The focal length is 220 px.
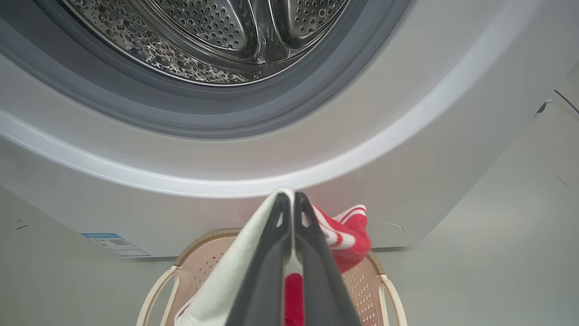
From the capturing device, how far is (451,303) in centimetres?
45.1

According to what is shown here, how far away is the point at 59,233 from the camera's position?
15.47 inches

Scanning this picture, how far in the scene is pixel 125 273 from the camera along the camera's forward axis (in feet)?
1.22

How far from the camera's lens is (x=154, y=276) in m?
0.38

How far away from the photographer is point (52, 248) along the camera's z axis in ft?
1.23

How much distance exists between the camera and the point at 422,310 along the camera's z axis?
0.43 meters

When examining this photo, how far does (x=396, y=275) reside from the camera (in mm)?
464

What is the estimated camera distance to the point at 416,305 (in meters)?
0.44
